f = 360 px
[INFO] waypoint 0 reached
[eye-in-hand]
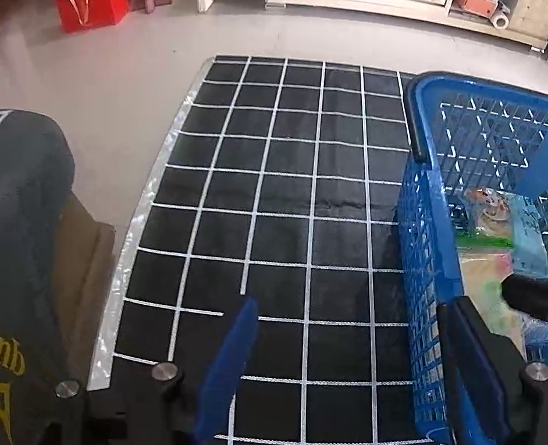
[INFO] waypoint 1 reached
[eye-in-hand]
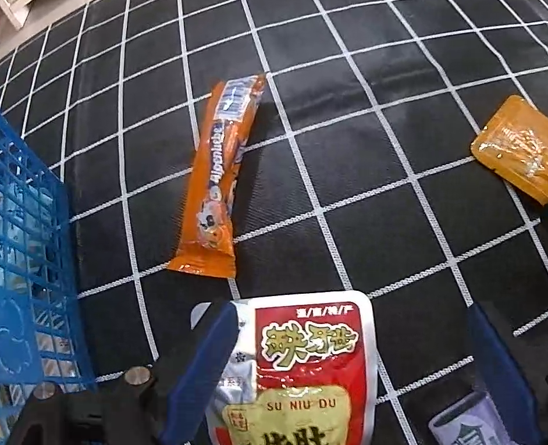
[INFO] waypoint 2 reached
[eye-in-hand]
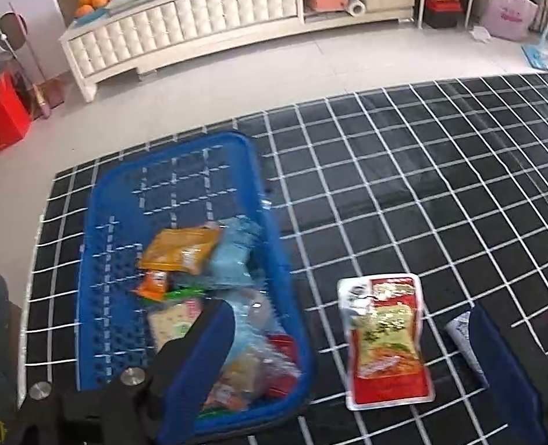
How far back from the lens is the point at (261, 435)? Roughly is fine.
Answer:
about 29 cm
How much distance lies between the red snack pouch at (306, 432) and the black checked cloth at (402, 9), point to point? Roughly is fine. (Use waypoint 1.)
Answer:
about 26 cm
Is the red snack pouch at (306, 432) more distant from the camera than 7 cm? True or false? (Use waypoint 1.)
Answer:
true
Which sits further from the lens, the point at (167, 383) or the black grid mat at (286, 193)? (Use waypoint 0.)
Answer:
the black grid mat at (286, 193)
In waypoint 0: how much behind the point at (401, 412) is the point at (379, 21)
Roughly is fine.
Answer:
about 112 cm
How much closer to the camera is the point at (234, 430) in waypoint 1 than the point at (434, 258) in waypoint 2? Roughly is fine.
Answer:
23 cm
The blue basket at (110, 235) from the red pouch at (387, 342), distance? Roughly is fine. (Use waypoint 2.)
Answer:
about 28 cm
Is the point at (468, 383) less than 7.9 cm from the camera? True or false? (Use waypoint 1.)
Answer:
false
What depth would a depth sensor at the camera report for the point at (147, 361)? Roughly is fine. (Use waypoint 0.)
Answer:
about 25 cm
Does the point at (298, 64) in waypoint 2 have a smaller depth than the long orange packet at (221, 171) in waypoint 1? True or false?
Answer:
false
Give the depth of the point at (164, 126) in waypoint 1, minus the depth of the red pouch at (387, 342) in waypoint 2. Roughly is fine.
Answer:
-10 cm
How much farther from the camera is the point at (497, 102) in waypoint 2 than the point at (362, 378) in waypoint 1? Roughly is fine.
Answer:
36 cm
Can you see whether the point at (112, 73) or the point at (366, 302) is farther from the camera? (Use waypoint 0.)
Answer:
the point at (112, 73)
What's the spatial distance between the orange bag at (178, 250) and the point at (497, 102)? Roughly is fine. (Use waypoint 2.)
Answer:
about 54 cm
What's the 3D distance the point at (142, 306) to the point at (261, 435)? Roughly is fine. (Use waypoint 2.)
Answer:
about 17 cm
